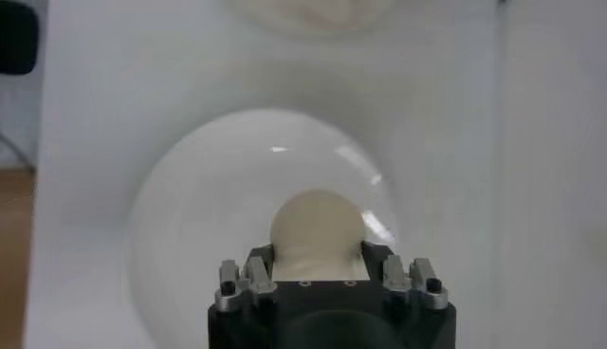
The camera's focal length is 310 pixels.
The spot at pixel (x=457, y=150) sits 45.3 centimeters from the camera.
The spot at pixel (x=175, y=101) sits 35.0 centimeters from the camera.
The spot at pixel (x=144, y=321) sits 32.2 centimeters from the camera.
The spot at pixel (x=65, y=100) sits 32.2 centimeters from the camera.
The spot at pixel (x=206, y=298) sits 35.1 centimeters from the camera.
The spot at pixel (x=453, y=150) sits 45.1 centimeters from the camera.
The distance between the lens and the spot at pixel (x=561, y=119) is 40.4 centimeters.
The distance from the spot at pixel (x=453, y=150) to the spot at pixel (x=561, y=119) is 13.3 centimeters.
